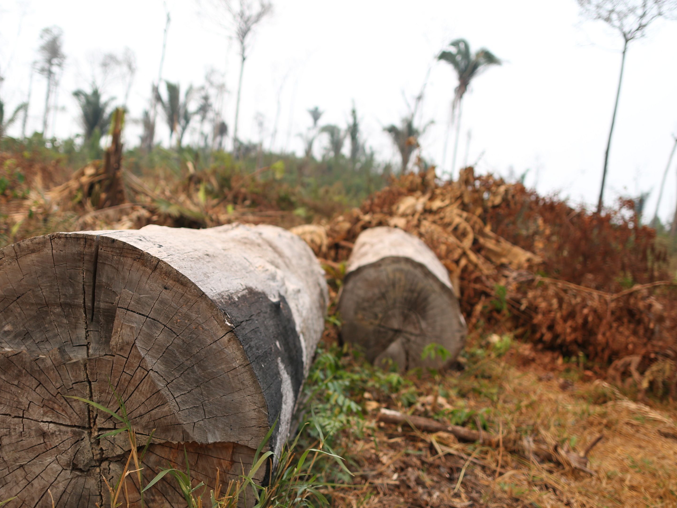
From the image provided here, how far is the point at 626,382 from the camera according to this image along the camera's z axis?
392 centimetres

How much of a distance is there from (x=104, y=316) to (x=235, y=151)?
22.2m

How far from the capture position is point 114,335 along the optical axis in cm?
115

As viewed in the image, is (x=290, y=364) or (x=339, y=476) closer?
(x=290, y=364)

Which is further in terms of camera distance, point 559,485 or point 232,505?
point 559,485

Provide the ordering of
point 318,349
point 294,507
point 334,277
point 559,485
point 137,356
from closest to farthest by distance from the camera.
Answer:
1. point 137,356
2. point 294,507
3. point 559,485
4. point 318,349
5. point 334,277

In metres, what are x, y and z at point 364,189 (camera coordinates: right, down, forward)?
(1.06, -2.73, 18.23)

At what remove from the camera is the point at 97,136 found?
16.4 metres

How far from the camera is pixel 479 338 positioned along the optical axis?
4.70m

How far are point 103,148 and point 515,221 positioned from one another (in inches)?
560

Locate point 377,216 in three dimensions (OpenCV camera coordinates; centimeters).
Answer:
(50, -49, 565)

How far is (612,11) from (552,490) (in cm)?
1133

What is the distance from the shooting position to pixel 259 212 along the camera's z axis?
7.16 m

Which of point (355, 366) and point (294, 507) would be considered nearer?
point (294, 507)

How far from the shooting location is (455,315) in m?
3.59

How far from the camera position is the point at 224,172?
8326 millimetres

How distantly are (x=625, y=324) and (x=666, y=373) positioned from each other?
2.04 feet

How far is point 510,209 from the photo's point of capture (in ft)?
21.0

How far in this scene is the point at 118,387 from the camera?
117 cm

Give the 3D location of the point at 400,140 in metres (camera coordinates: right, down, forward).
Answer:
(2.67, -5.01, 19.00)

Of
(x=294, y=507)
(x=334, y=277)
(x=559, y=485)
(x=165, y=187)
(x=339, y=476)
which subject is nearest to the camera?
(x=294, y=507)

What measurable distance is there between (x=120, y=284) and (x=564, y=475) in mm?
2672

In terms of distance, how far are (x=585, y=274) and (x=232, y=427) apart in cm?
497
